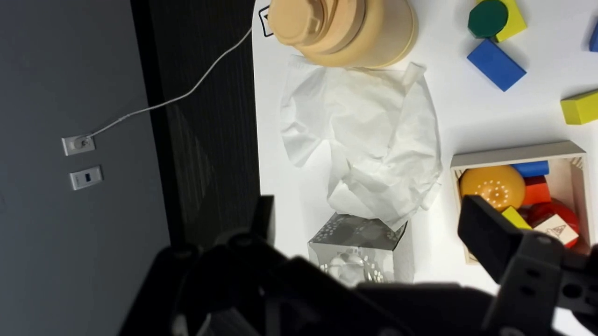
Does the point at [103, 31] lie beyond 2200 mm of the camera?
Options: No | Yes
No

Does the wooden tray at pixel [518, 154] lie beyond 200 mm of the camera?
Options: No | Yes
Yes

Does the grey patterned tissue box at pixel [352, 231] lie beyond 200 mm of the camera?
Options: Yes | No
Yes

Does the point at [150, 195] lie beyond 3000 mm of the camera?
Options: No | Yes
No

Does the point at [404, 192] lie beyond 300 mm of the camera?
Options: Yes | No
Yes

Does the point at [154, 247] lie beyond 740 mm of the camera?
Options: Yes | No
Yes

